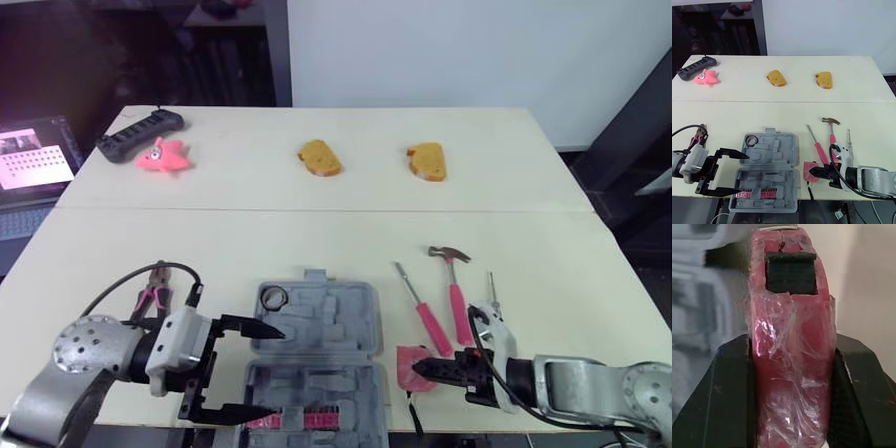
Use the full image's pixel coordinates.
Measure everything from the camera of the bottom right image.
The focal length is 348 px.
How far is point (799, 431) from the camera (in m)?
0.08
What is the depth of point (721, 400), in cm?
6.4
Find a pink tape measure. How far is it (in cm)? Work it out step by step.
Location: (789, 290)
Edges: (751, 346), (835, 340)
Apparent size = sqrt((835 - 751)^2 + (346 - 340)^2) = 84 px
Actual size: about 1.8 cm
Distance = focal length * actual size / apparent size = 348 * 1.8 / 84 = 7.5 cm
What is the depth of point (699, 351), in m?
0.20
